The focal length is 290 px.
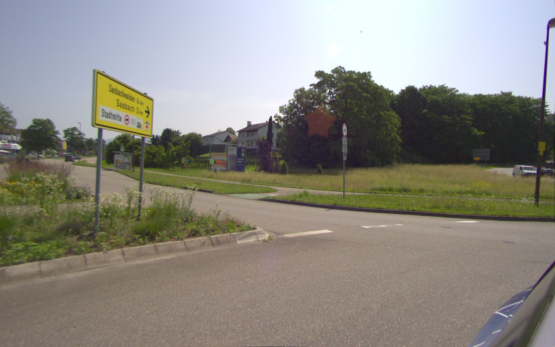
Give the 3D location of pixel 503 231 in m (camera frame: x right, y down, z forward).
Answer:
(5.98, 1.54, 7.48)

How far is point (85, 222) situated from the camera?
588cm

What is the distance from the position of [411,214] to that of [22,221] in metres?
11.0

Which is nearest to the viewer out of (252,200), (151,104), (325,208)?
(151,104)

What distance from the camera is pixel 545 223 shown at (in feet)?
29.7

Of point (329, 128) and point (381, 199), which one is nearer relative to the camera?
point (381, 199)

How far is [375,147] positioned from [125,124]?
176ft

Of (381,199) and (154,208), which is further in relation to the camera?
(381,199)

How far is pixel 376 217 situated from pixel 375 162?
47.2 m

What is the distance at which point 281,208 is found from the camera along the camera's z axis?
10429mm

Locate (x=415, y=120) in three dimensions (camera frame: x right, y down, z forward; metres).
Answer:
(39.58, -13.36, 79.89)

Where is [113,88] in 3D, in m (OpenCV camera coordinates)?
(-3.18, -1.55, 5.69)

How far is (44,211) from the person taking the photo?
20.2ft

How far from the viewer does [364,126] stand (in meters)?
54.5

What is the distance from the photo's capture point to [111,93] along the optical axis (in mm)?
5622

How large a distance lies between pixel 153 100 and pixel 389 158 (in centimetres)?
5454

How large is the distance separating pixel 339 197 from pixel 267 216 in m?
6.74

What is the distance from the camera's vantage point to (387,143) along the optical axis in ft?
181

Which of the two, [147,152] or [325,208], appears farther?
[147,152]

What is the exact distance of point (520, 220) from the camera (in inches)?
369

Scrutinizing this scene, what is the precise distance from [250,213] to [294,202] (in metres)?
3.65

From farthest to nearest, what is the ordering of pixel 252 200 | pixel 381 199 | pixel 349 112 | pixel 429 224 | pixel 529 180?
pixel 349 112
pixel 529 180
pixel 381 199
pixel 252 200
pixel 429 224

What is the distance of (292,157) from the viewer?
58848mm
